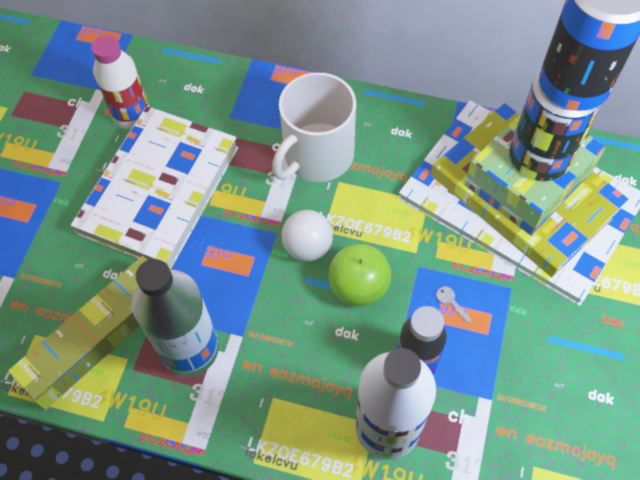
What's the distance to the mug seen at 316,114 from the camera position, in inches? Roughly is fine. 37 in
Depth reading at the box seen at 80,341, in inches? Roughly is fine. 32 in
In this picture, how far from the camera is the ball seen at 307,235, in inches? Roughly is fine. 33 in
Need depth of the bottle seen at 174,318 from the camera. Give it in inches. Roughly is fine. 28 in
